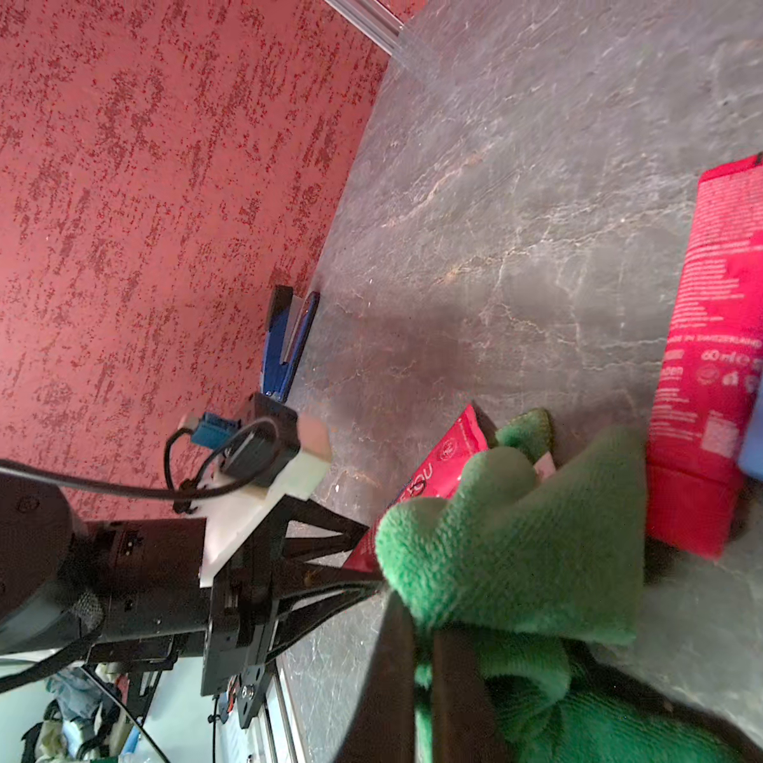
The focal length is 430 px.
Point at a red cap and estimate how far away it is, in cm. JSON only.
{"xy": [689, 510], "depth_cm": 14.3}
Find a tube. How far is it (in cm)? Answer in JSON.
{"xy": [753, 194], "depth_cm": 16.6}
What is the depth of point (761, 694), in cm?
13.3
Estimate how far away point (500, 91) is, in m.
0.362
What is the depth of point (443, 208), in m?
0.387
